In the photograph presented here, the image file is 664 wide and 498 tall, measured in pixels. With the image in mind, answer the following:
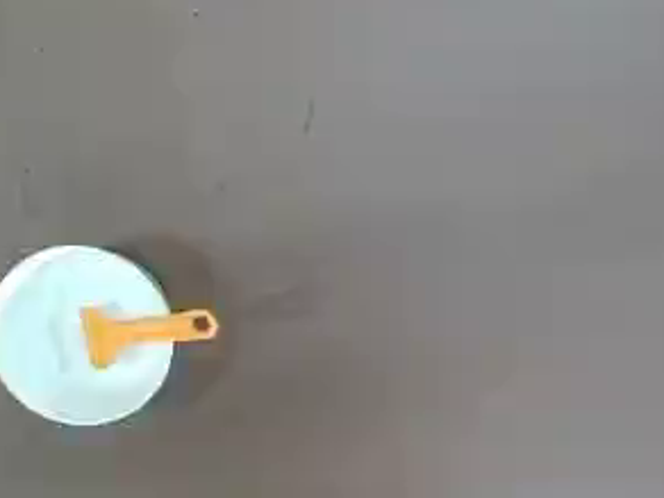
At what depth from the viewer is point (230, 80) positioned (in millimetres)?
595

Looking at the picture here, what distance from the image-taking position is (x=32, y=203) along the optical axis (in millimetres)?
617

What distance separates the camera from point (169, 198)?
2.004 ft

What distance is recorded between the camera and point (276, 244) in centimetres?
61.1

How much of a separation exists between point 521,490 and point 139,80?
1.283 ft

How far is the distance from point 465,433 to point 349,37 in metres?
0.29

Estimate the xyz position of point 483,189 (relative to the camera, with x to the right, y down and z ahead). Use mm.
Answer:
(103, -40, 595)

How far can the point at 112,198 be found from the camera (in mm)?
613

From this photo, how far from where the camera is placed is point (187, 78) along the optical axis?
597 millimetres

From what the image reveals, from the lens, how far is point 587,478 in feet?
2.04

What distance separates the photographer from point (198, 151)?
0.60 m

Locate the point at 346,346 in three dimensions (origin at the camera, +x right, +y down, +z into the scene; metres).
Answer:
(0.011, 0.069, 0.619)

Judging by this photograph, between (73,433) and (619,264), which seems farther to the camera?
(73,433)

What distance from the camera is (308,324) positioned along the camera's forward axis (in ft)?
2.03

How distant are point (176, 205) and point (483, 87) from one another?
0.22m

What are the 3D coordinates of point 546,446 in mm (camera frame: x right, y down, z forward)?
(155, 143, 621)

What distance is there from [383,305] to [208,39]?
21.3 cm

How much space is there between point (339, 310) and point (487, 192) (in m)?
0.13

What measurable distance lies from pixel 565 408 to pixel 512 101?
220 mm

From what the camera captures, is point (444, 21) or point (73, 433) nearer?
point (444, 21)

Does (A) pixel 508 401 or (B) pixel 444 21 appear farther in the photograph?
(A) pixel 508 401
